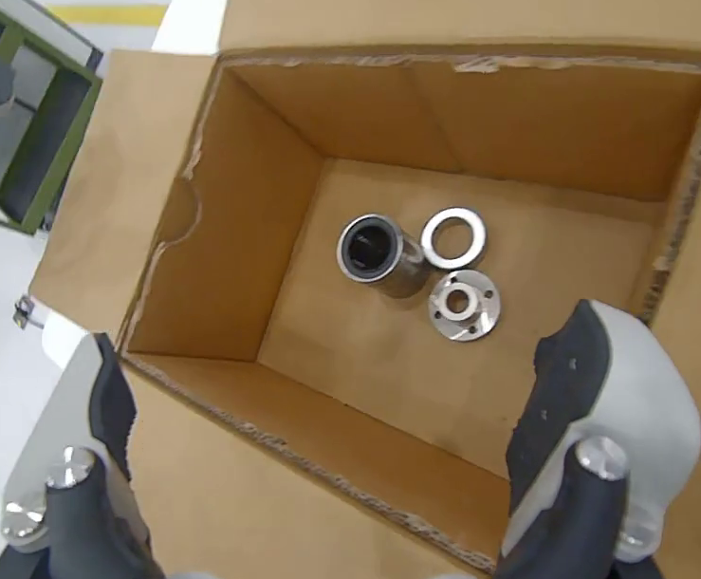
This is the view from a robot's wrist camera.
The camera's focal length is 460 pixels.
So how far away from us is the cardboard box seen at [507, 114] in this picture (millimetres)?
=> Maybe 278 millimetres.
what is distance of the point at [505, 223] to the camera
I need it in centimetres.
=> Roughly 36.1 centimetres from the viewpoint.
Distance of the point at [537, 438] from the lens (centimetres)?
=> Maybe 8.6 centimetres.
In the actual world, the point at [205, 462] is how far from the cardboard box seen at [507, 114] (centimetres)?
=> Around 27.6 centimetres, point to point.
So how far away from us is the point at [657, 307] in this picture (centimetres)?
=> The camera is 17.2 centimetres from the point at [657, 307].
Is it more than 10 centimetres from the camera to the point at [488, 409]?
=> yes
